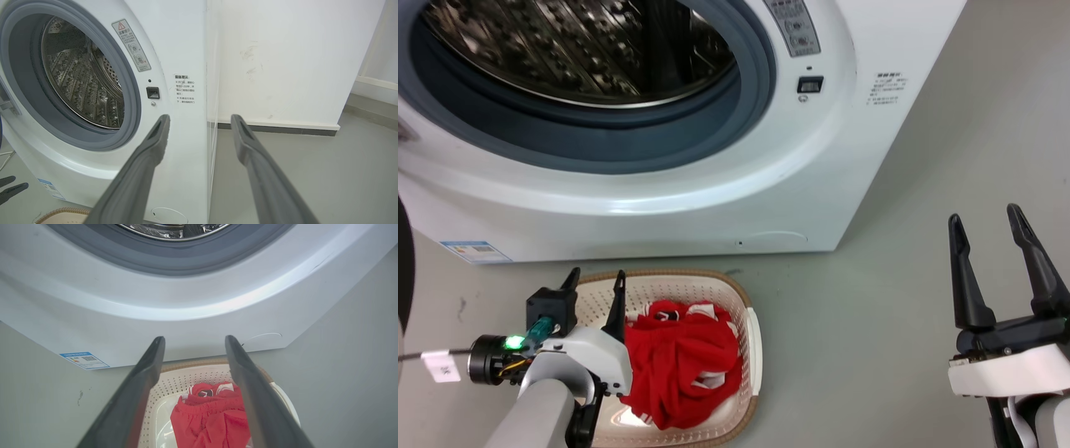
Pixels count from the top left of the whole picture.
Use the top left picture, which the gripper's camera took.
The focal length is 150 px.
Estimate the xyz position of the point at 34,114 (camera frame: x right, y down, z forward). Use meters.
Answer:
(-0.419, 0.013, 0.375)

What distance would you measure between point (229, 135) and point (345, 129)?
0.72 meters

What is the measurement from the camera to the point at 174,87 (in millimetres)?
244

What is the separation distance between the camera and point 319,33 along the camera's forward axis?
2.155ft

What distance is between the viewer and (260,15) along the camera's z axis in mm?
669

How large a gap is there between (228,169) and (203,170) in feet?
1.42

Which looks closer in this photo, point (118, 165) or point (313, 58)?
point (118, 165)

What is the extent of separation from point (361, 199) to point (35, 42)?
3.784 ft

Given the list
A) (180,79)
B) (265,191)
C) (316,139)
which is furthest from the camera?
(316,139)

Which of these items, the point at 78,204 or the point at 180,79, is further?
the point at 78,204

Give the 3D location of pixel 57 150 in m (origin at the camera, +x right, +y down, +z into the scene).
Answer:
(-0.406, 0.119, 0.428)

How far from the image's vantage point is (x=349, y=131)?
0.90 meters

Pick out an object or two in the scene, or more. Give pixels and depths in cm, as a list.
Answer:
- white wall [280, 62]: 74.5 cm

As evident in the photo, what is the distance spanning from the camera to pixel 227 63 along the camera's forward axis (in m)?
0.80

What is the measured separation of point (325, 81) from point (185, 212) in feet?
2.81

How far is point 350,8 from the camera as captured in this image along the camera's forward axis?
1.942 feet

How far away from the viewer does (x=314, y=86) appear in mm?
762

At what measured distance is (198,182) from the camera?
13.70 inches
